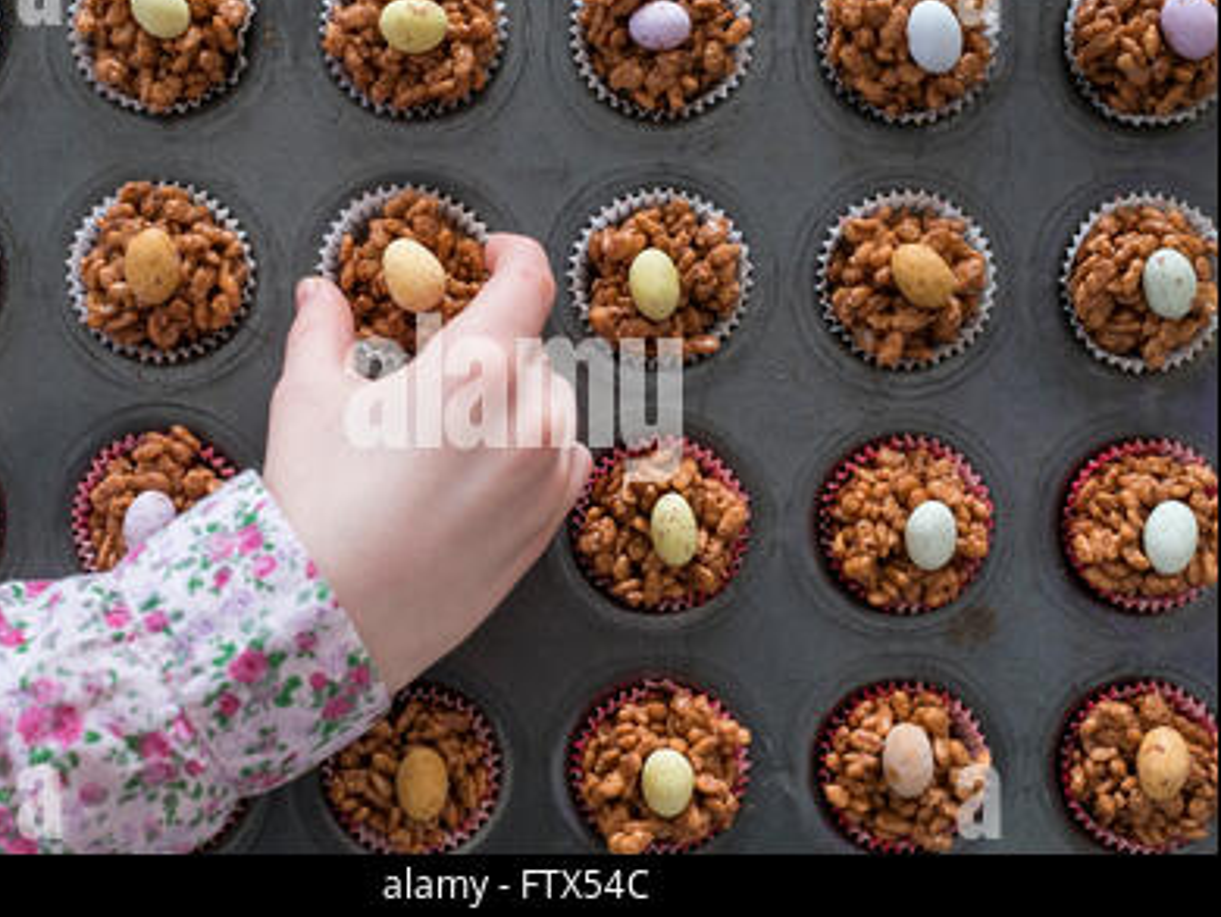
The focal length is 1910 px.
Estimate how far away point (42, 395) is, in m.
0.48
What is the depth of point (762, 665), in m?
0.49
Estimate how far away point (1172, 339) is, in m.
0.48
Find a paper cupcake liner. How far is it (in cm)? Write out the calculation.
Pixel: (148, 352)
Opposite edges: (67, 267), (255, 292)
Size in the image = sqrt((255 - 67)^2 + (292 - 267)^2) = 190 px
True size: about 4.7 cm
Distance from the camera = focal length * true size / size in the image = 1910 * 4.7 / 190 = 47.2 cm
